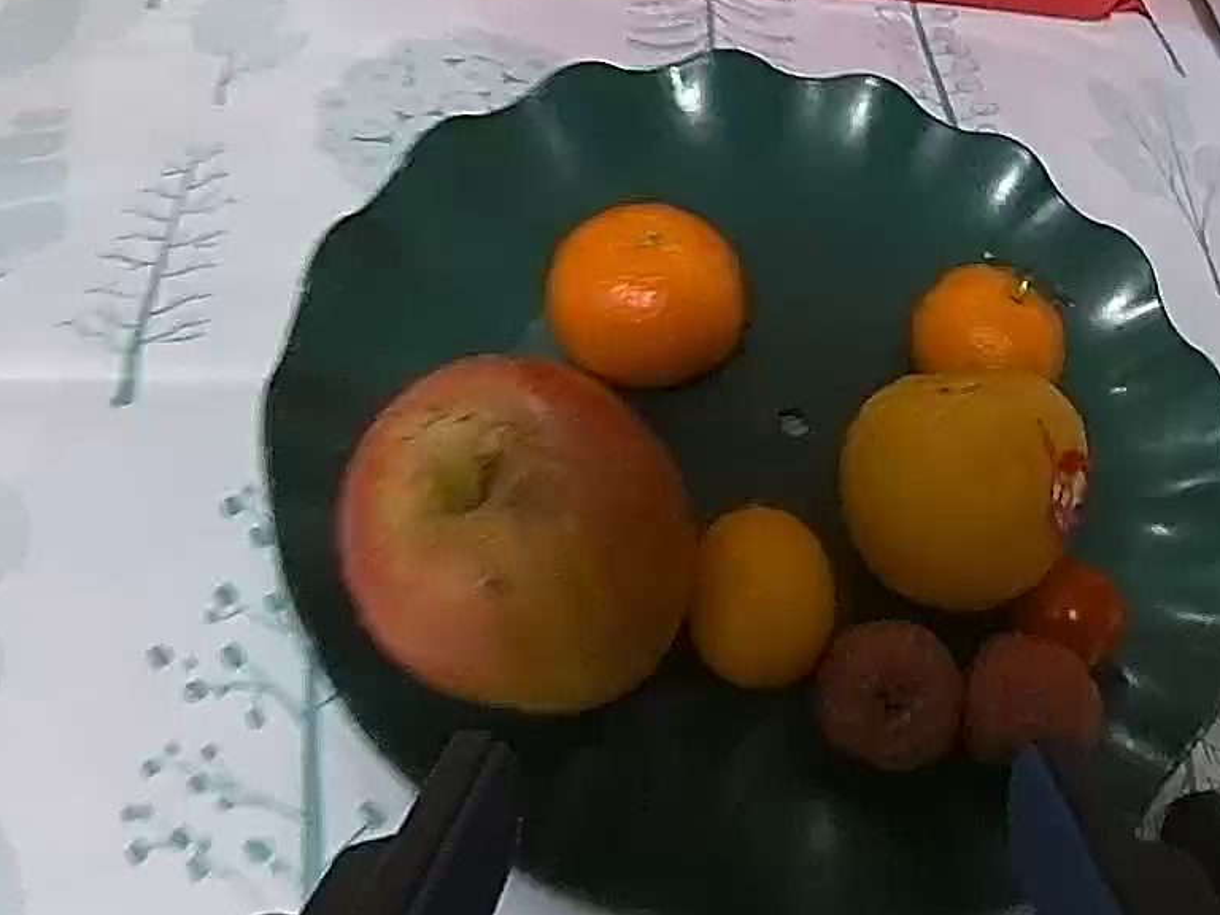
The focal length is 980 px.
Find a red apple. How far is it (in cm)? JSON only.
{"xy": [513, 536], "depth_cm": 15.6}
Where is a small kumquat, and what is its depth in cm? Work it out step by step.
Position in the image: (761, 593)
Edges: (755, 690), (776, 509)
Span in pixels = √((776 − 755)² + (690 − 509)²) = 182 px
True span ≈ 3.7 cm
Depth = focal length × true span ÷ span in pixels = 980 × 3.7 ÷ 182 = 19.9 cm
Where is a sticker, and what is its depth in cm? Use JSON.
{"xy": [1071, 490], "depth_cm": 19.6}
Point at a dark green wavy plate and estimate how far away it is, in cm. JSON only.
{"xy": [885, 145], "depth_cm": 28.4}
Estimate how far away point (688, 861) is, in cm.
18.0
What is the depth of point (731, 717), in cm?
20.9
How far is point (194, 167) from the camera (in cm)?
25.4
